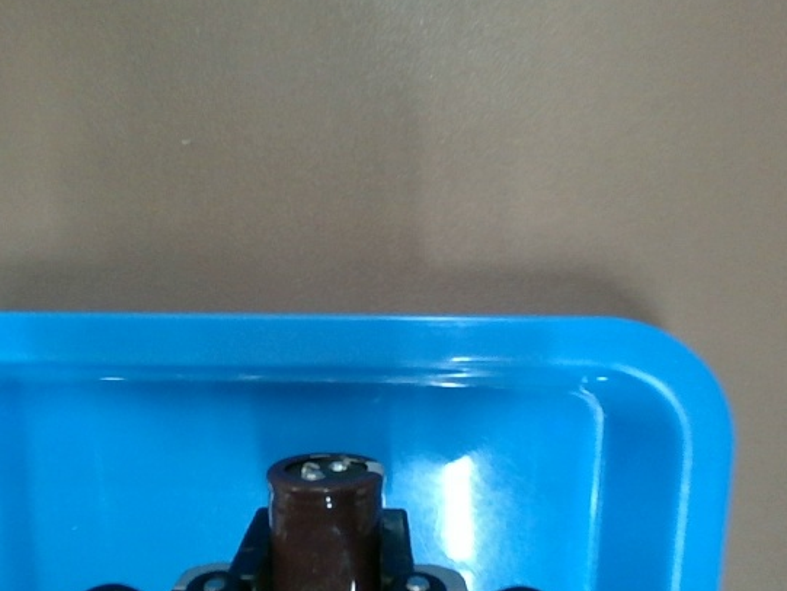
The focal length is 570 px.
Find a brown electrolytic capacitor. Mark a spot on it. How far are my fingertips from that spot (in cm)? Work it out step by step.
Where the fingertips would meet: at (330, 561), depth ≈ 16.4 cm
Brown electrolytic capacitor: at (323, 553), depth ≈ 12.6 cm
Forward = object depth - fingertip depth = 12.6 - 16.4 = -3.8 cm
Right of the fingertips ≈ 0.1 cm
Down from the fingertips ≈ -1.6 cm
Distance = √(forward² + right² + down²) = √((-3.8)² + 0.1² + (-1.6)²) = 4.1 cm
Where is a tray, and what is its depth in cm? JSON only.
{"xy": [652, 431], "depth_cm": 15.9}
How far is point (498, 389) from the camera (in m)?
0.178
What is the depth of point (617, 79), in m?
0.166
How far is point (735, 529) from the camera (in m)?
0.185
